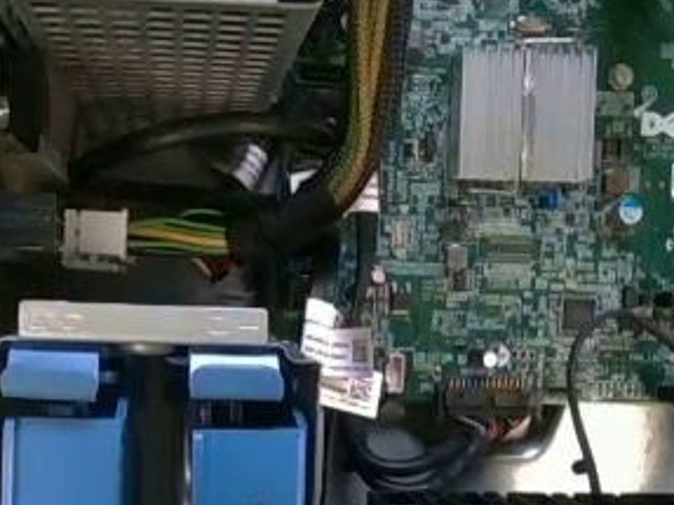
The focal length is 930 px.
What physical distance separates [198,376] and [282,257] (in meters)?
0.097

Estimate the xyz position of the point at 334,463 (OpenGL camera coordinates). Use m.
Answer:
(-0.001, -0.072, -0.310)

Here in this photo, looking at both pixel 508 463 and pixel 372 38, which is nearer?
pixel 372 38

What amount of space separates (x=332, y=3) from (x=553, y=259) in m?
0.110

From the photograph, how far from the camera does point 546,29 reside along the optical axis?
1.056 ft

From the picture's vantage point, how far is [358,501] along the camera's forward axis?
31.0 cm

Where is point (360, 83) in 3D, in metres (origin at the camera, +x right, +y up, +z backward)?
(0.005, 0.040, -0.232)

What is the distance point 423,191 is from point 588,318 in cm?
7.1

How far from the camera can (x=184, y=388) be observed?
17.9 centimetres

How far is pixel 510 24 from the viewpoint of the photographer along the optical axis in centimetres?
32.1

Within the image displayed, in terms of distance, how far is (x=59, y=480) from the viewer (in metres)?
0.158

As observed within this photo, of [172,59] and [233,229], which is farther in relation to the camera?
[233,229]

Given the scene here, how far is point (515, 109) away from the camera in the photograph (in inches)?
12.23

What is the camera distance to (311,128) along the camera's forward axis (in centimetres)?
23.5

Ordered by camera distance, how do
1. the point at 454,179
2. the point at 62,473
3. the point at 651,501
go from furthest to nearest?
the point at 454,179
the point at 651,501
the point at 62,473

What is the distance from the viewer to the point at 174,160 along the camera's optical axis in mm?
297

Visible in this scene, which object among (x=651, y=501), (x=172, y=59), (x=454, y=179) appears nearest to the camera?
(x=172, y=59)

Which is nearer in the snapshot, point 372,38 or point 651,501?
point 372,38

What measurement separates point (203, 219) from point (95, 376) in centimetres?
8.5

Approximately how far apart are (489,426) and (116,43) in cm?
18.6

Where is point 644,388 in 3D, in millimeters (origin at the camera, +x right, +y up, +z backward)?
(104, -47, -326)

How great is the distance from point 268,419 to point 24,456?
0.045 meters

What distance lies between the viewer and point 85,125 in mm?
241
